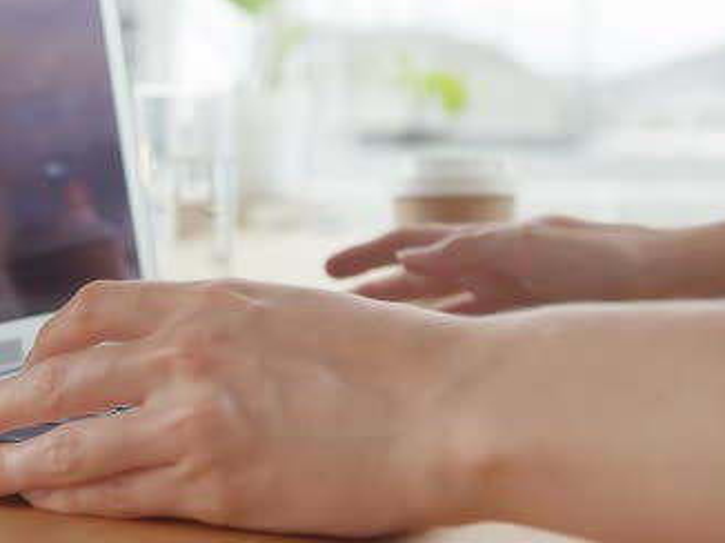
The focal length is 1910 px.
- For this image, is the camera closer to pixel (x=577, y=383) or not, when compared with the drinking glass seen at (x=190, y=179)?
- yes
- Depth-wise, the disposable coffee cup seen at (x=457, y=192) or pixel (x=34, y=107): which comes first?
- pixel (x=34, y=107)
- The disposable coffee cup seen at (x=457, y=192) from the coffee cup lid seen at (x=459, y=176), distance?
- approx. 1 cm
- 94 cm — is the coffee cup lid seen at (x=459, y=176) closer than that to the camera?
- no
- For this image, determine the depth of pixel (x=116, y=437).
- approx. 79 cm
